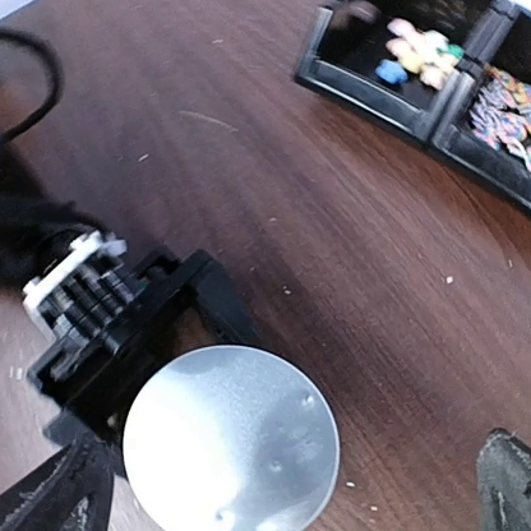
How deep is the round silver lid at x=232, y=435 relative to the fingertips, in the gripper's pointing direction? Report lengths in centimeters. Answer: 4.5
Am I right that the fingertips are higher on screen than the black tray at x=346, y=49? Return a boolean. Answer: false
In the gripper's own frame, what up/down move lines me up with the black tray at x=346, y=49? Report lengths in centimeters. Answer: up by 9.2
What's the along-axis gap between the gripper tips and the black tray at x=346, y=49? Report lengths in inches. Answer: 13.4
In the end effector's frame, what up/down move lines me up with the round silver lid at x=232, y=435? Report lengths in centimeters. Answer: down by 4.4
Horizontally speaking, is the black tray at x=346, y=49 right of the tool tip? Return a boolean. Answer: true
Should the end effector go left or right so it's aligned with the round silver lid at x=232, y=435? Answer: left
